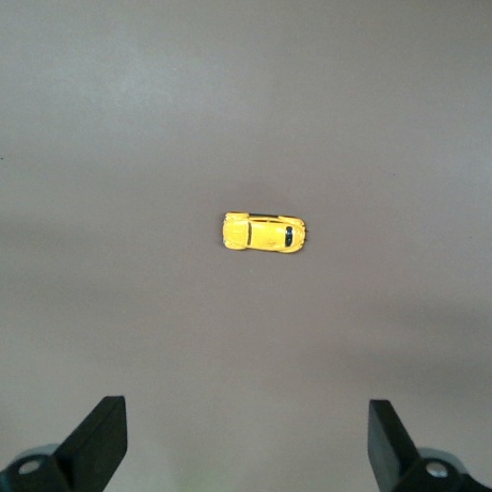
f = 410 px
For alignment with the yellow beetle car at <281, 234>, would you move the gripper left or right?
Easy: right.

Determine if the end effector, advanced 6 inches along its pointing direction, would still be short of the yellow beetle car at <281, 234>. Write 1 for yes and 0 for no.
1

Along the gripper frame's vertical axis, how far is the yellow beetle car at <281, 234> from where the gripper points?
Move 1.9 inches up.

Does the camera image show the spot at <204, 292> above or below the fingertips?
In the camera image, the spot at <204, 292> is above the fingertips.

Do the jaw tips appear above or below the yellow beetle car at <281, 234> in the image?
In the image, the jaw tips are below the yellow beetle car at <281, 234>.

